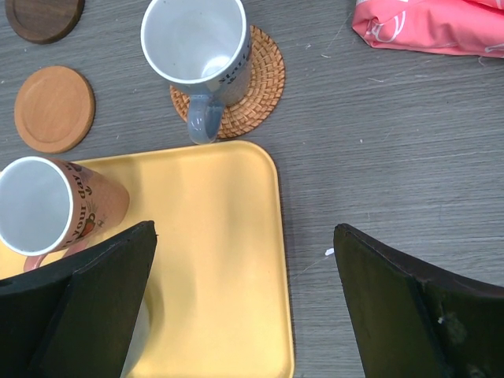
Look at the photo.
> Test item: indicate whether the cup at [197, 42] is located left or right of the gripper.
Left.
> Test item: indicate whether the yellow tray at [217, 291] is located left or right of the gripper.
Left.
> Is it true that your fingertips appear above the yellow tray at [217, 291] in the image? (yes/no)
Yes.
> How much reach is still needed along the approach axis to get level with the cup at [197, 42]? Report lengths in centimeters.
16.9 centimeters.
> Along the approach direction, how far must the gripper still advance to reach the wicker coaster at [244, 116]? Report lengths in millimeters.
146 millimeters.
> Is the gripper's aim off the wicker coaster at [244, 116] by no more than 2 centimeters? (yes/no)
No.
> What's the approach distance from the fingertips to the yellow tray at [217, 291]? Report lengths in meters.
0.027 meters.
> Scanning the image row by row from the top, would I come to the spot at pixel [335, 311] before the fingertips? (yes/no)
No.
